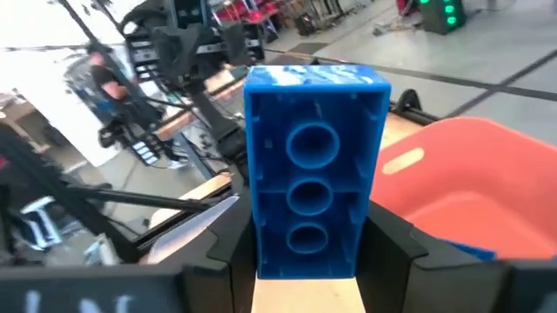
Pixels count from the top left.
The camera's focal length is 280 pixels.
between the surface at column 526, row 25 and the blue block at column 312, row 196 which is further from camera surface at column 526, row 25
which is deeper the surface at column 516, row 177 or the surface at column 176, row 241 surface at column 176, row 241
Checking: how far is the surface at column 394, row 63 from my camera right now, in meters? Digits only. 2.97
